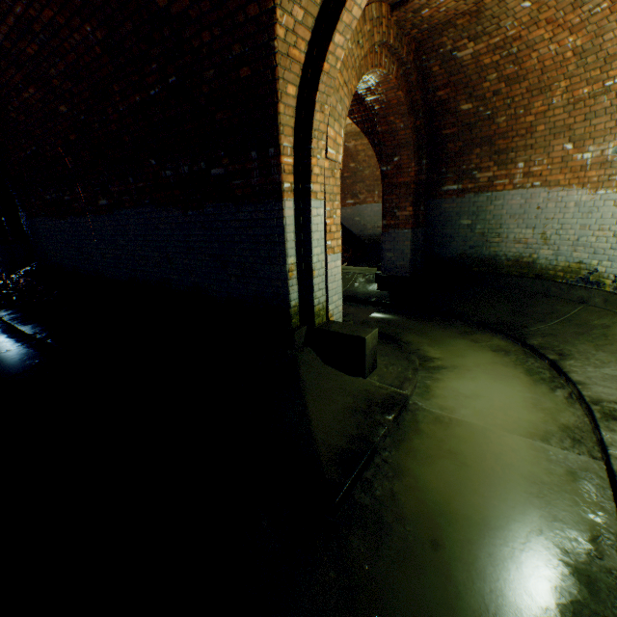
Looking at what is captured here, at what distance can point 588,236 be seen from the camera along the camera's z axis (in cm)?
508

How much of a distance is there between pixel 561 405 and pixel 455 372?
112 centimetres

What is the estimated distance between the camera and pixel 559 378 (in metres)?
3.87

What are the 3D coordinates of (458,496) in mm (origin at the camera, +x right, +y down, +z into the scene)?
(1151, 1440, 2369)

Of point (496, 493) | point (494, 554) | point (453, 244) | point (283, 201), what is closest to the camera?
point (494, 554)

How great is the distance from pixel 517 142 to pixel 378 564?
272 inches

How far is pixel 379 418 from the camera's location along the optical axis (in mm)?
3086

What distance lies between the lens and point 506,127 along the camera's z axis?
18.7ft

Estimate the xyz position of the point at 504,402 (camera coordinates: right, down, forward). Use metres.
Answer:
(2.20, 1.05, 3.45)

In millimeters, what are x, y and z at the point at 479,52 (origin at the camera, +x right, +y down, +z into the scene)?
(2812, -4207, 5070)

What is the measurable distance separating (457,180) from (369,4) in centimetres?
376

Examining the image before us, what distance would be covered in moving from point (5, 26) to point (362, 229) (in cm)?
1159

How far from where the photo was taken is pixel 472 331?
17.9 feet

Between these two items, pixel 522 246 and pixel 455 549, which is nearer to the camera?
pixel 455 549

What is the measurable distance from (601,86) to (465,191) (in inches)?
96.6

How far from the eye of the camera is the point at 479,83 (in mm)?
5496

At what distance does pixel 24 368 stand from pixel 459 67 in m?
8.83

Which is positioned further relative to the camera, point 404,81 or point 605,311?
point 404,81

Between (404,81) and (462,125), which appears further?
(462,125)

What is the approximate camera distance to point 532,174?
5668 mm

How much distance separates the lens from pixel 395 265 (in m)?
7.39

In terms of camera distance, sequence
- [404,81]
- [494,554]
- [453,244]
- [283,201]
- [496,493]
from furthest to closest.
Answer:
[453,244]
[404,81]
[283,201]
[496,493]
[494,554]

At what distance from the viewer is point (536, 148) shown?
18.1 feet
